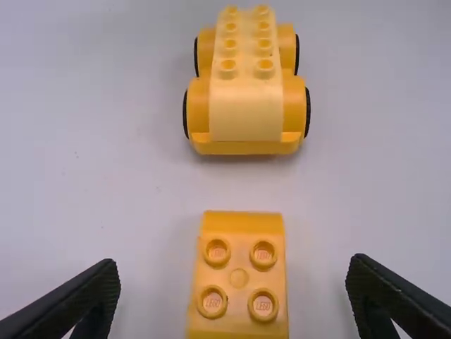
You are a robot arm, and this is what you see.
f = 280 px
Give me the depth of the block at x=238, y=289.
About 3.5 inches.

